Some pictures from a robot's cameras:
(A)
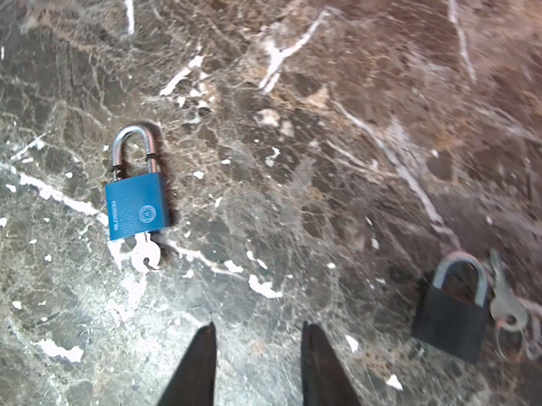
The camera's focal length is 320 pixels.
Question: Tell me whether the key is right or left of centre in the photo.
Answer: right

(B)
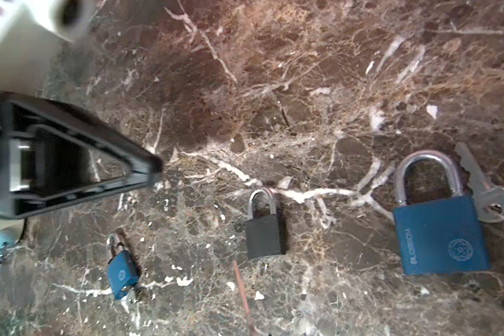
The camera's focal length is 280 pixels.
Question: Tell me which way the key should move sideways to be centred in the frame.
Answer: left

